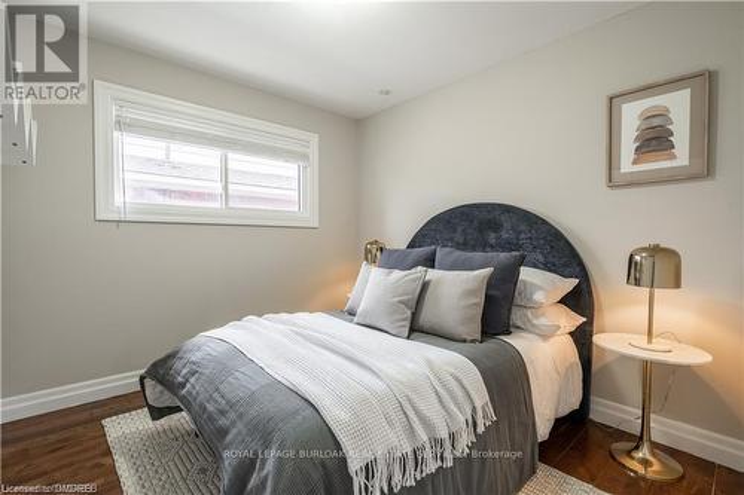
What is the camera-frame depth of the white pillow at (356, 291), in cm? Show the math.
Opposite edges: (367, 262), (348, 314)
Actual span across the view: about 39.8 cm
Span in the image = sqrt((367 - 348)^2 + (314 - 262)^2) = 55 px
Focal length: about 340 px
Distance from the camera = focal length * actual span / span in the image = 340 * 39.8 / 55 = 246.0 cm
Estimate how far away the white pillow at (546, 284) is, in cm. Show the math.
Opposite edges: (519, 271), (577, 283)
Actual span across the view: about 35.8 cm
Span in the image = sqrt((577 - 519)^2 + (283 - 271)^2) = 59 px
Distance from the camera = focal length * actual span / span in the image = 340 * 35.8 / 59 = 206.3 cm
